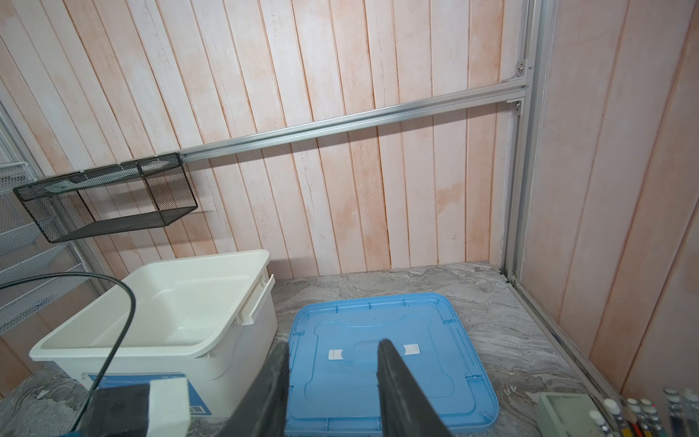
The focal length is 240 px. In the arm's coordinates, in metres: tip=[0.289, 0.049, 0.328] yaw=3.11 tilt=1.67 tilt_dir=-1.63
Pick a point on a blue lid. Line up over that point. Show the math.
Blue lid: pixel (338, 331)
Going straight down, the gripper lands: below the image
Error right in the image ≈ -0.044 m
Error up in the image ≈ 0.318 m
Image right, in the arm's axes = (cos(yaw), sin(yaw)) = (cos(3.11), sin(3.11)) = (-1.000, 0.032)
Image up, in the arm's axes = (-sin(yaw), cos(yaw)) = (-0.032, -1.000)
Move = error right * image right + error up * image up = -0.044 * (-1.000, 0.032) + 0.318 * (-0.032, -1.000) = (0.034, -0.319) m
Target = tip + move = (0.289, 0.049) + (0.034, -0.319) = (0.323, -0.270) m
Length of the move = sqrt(0.034^2 + (-0.319)^2) = 0.321 m
Lined up to begin with (within 0.02 m)? 0.321 >= 0.02, so no
